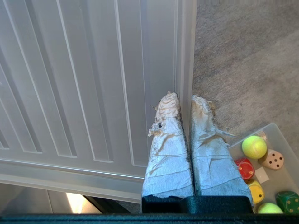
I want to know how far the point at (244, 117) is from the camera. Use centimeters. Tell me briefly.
In camera coordinates, the point at (244, 117) has a depth of 59.8 centimeters.
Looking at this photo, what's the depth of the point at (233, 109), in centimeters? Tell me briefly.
The point at (233, 109) sits 60.5 centimeters from the camera.
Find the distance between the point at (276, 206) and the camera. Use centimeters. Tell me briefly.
From the viewpoint of this photo, the point at (276, 206) is 51.5 centimeters away.
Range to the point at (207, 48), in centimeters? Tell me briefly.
The depth of the point at (207, 48) is 64.5 centimeters.
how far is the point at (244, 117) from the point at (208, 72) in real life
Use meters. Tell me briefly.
The real-world distance between the point at (208, 72) and the point at (244, 117) is approximately 0.180 meters.
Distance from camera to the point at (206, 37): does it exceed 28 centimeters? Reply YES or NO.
YES
